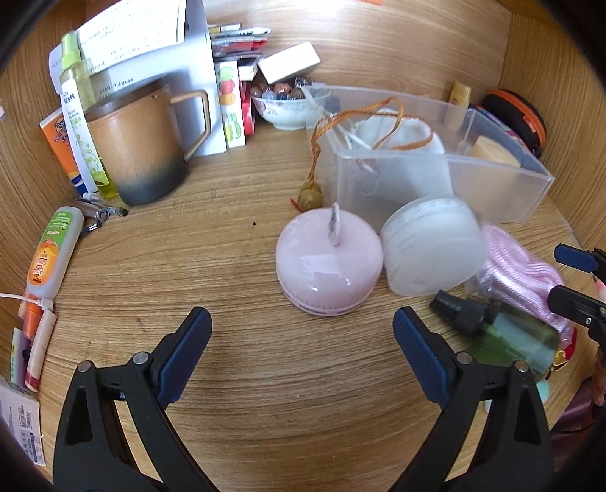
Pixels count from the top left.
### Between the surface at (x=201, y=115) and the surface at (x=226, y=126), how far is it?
About 44 millimetres.

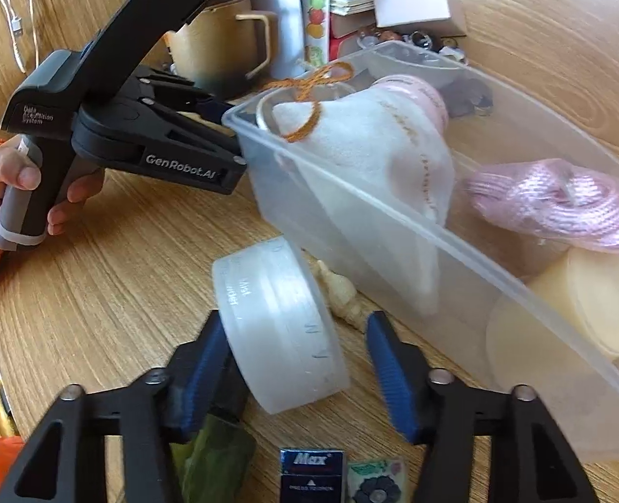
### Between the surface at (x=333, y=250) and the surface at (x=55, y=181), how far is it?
About 162 millimetres.

